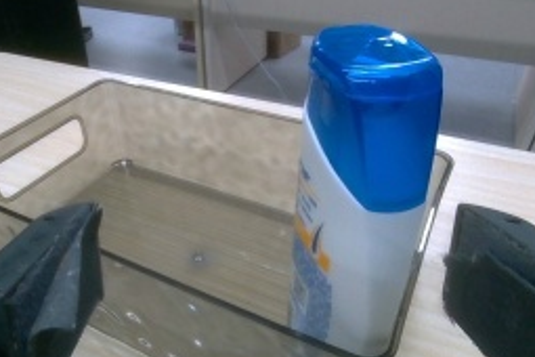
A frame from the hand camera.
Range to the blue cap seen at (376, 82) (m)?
0.119
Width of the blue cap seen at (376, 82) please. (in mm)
37
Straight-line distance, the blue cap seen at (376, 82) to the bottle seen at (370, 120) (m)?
0.010
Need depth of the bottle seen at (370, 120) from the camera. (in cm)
12.2
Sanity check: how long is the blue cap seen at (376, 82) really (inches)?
2.2
